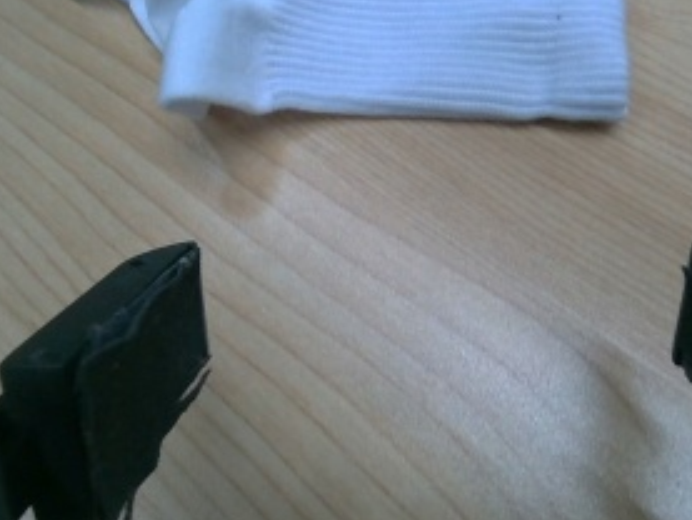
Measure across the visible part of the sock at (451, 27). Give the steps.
Actual size ≈ 15.5 cm
Endpoints: (143, 27), (623, 27)
Size in the image = 623 - 143 = 480 px
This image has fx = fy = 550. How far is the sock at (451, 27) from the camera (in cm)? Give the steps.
Depth = focal length × actual size / size in the image = 550 × 15.5 / 480 = 17.8 cm
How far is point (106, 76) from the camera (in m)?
0.182
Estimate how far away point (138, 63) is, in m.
0.183
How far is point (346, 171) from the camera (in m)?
0.154
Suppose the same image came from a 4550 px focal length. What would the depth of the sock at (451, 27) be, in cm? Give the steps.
Depth = focal length × actual size / size in the image = 4550 × 15.5 / 480 = 146.9 cm
